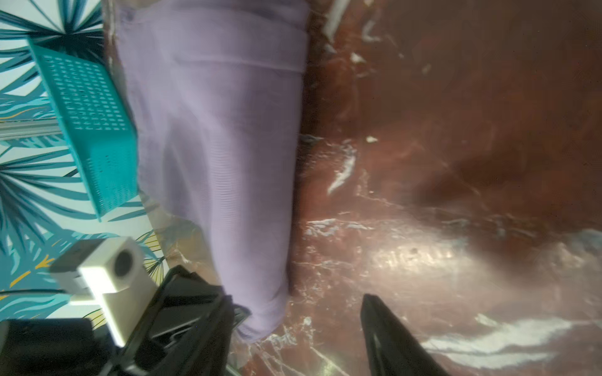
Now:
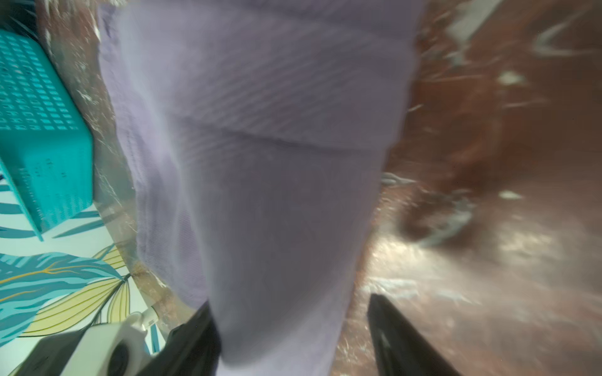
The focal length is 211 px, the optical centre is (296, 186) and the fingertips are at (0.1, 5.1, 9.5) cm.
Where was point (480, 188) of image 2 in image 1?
[356, 137]
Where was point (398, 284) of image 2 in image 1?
[326, 223]
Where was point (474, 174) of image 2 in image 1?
[351, 127]
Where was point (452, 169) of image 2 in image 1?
[340, 126]
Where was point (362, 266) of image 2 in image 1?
[304, 212]
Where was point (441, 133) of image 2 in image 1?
[329, 100]
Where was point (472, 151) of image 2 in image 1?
[347, 110]
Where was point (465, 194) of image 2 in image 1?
[349, 143]
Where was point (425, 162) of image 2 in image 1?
[326, 123]
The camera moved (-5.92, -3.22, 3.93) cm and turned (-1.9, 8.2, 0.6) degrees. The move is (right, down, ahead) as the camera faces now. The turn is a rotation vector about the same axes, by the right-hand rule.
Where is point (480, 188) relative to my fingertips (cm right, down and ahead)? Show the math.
Same point in image 1: (356, 137)
Lens distortion: small
Without the rotation = (356, 137) rotated by (1.9, -8.2, -0.6) degrees = (324, 131)
Shift in x = 324 - 480 = -156 px
Pixels from centre = 324 - 296 = 28 px
Depth = (focal length × move right - pixels from centre × move ahead) / shift = (211 × (-5.92) - 28 × 3.93) / (-156) = (-1249.12 - 110.04) / (-156) = -1359.16 / (-156) = 8.7 cm
Right of the camera = (x - centre x) × depth / focal length = (480 - 296) × 8.7 / 211 = 7.6 cm
Down from the camera = (y - centre y) × depth / focal length = (188 - 186) × 8.7 / 211 = 0.1 cm
Offset = (right, down, depth) - fingertips = (7.6, 0.1, 8.7) - (0.1, 5.1, 9.5) = (7.5, -5.0, -0.8) cm
Between the fingers? no
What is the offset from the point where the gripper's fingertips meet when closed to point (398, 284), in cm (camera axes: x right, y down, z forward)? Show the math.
Same point in image 1: (326, 223)
Lens distortion: small
Without the rotation = (326, 223) rotated by (1.9, -8.2, -0.6) degrees = (296, 215)
Shift in x = 296 - 398 = -102 px
Pixels from centre = 296 - 296 = 0 px
Depth = (focal length × move right - pixels from centre × move ahead) / shift = (211 × (-5.92) - 0 × 3.93) / (-102) = (-1249.12 - 0) / (-102) = -1249.12 / (-102) = 12.2 cm
Right of the camera ≈ 6.0 cm
Down from the camera ≈ 5.3 cm
Offset = (right, down, depth) - fingertips = (6.0, 5.3, 12.2) - (0.1, 5.1, 9.5) = (5.9, 0.2, 2.7) cm
Between the fingers? no
